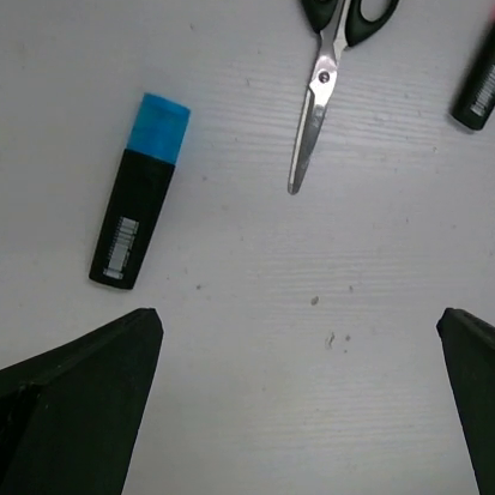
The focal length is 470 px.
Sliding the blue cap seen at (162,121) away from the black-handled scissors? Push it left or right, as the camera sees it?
Left.
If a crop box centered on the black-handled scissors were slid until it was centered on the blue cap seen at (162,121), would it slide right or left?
Left.
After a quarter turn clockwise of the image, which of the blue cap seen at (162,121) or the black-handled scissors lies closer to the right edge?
The black-handled scissors.
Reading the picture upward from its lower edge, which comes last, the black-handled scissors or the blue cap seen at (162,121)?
The black-handled scissors.
